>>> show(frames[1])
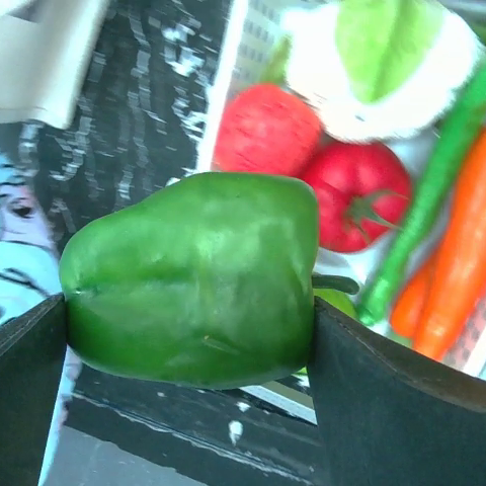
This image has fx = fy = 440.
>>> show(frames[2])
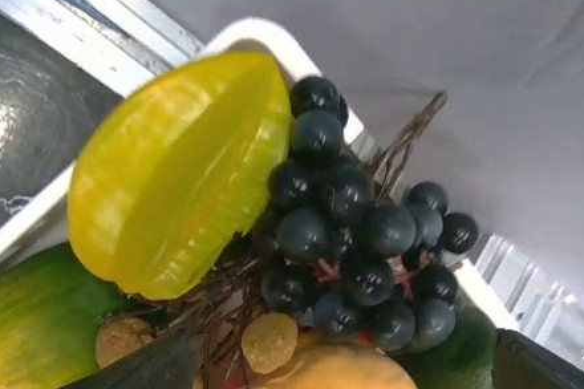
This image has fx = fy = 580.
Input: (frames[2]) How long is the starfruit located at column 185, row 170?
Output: 0.097m or so.
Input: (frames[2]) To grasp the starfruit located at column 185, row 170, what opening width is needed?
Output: Maybe 0.057m.
